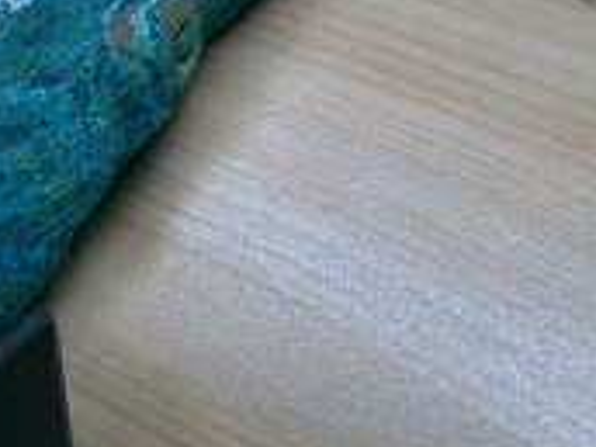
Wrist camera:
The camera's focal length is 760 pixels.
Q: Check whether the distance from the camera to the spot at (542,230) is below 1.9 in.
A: no
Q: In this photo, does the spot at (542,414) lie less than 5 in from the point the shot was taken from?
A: yes
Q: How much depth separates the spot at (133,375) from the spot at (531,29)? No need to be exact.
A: about 1 in
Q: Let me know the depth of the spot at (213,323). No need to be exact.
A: about 4 in
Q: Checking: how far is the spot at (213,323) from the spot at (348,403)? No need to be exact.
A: about 1 in
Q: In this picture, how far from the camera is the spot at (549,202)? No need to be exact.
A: about 4 in
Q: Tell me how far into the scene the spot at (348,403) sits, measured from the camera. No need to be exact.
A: about 4 in
